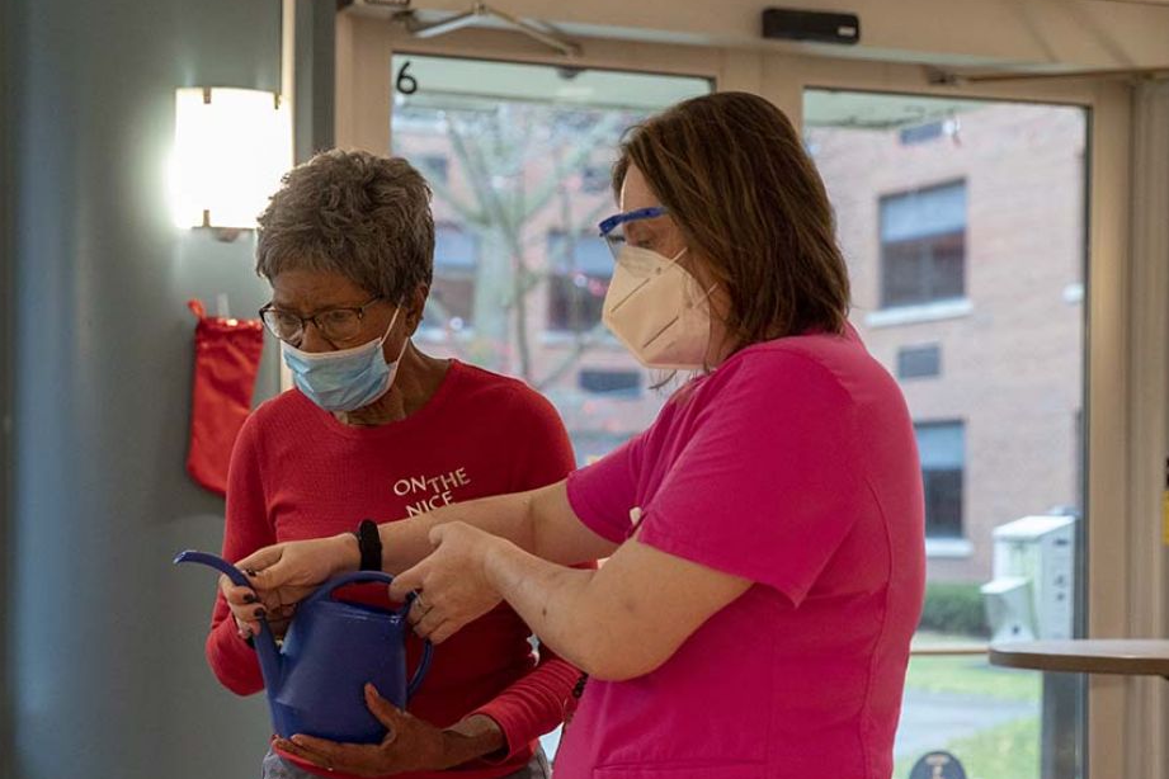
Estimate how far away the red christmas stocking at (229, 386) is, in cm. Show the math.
Edges: (223, 315), (222, 496)
True size ≈ 31.5 cm
Size in pixels = √((223 - 222)² + (496 - 315)²) = 181 px
Focal length ≈ 1800 px
Distance = focal length · true size / size in pixels = 1800 · 31.5 / 181 = 313.3 cm
